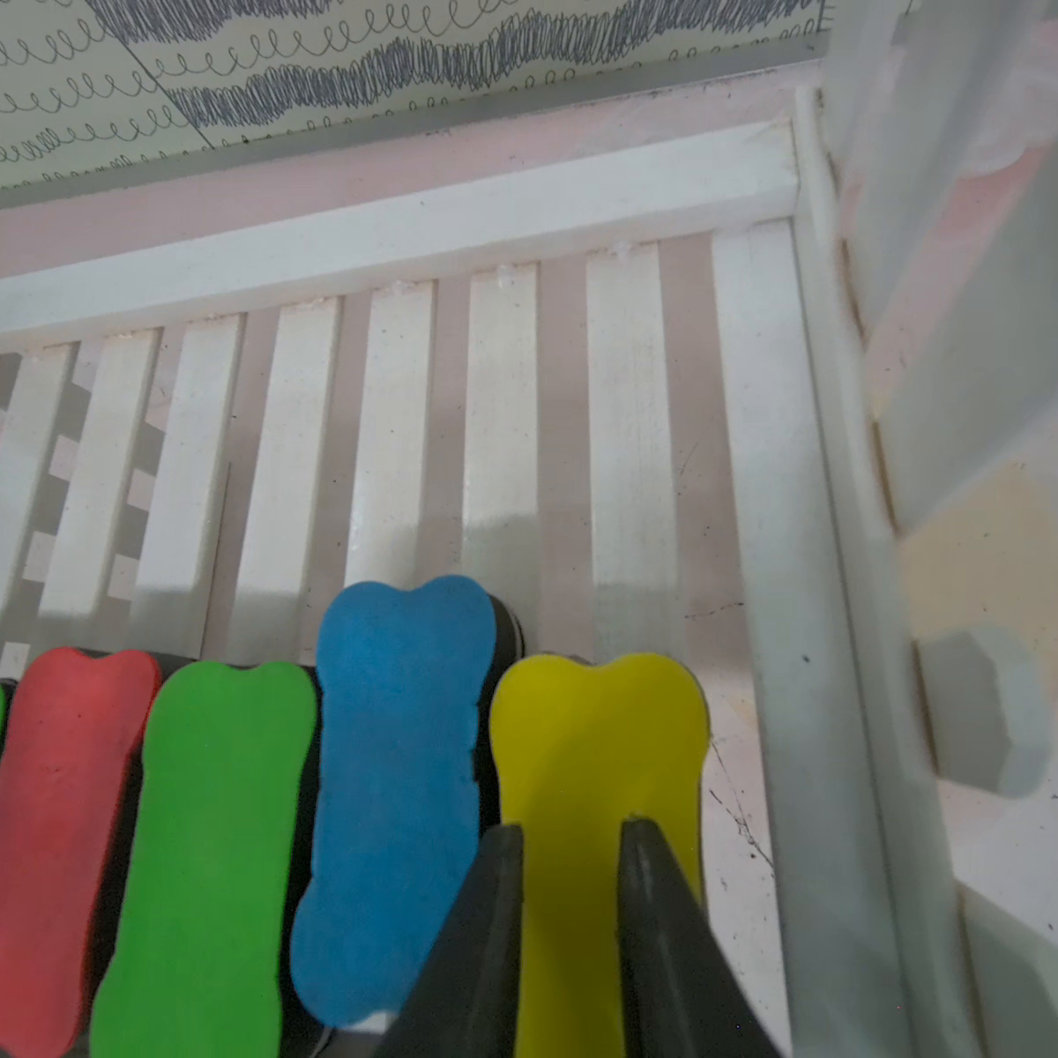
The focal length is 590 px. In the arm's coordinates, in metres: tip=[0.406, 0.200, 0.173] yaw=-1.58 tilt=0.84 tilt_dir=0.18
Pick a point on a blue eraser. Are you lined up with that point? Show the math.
Blue eraser: at (403, 733)
Where the gripper would land, going straight down: (567, 854)
Offset right in the image ≈ -0.032 m
Offset up in the image ≈ 0.018 m
Image right, in the arm's axes = (cos(yaw), sin(yaw)) = (cos(-1.58), sin(-1.58)) = (-0.009, -1.000)
Image up, in the arm's axes = (-sin(yaw), cos(yaw)) = (1.000, -0.009)
Move = offset right × image right + offset up × image up = -0.032 × (-0.009, -1.000) + 0.018 × (1.000, -0.009) = (0.018, 0.032) m
New position = tip + move = (0.406, 0.200) + (0.018, 0.032) = (0.424, 0.232) m
Length of the move = √(0.018² + 0.032²) = 0.037 m
Lined up (within 0.02 m)? 0.037 ≥ 0.02, so no
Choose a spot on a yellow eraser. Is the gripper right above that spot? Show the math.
Yellow eraser: at (597, 733)
Where the gripper would land, going straight down: (567, 854)
Offset right in the image ≈ 0.005 m
Offset up in the image ≈ 0.018 m
Image right, in the arm's axes = (cos(yaw), sin(yaw)) = (cos(-1.58), sin(-1.58)) = (-0.009, -1.000)
Image up, in the arm's axes = (-sin(yaw), cos(yaw)) = (1.000, -0.009)
Move = offset right × image right + offset up × image up = 0.005 × (-0.009, -1.000) + 0.018 × (1.000, -0.009) = (0.018, -0.005) m
New position = tip + move = (0.406, 0.200) + (0.018, -0.005) = (0.424, 0.195) m
Length of the move = √(0.018² + (-0.005)²) = 0.019 m
Lined up (within 0.02 m)? 0.019 < 0.02, so yes
